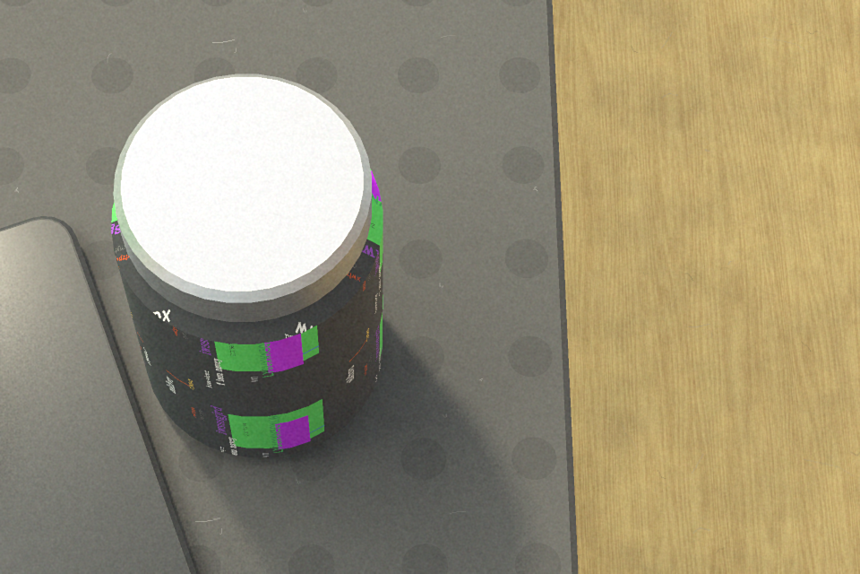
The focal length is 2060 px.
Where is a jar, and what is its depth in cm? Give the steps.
Position in the image: (252, 263)
Edge pixels: (118, 265), (382, 265)
Apparent span = 382 − 118 = 264 px
Physical span ≈ 6.4 cm
Depth = focal length × physical span / apparent span = 2060 × 6.4 / 264 = 49.9 cm
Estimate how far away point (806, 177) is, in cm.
161.6
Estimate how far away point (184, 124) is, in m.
0.49
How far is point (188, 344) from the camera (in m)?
0.49
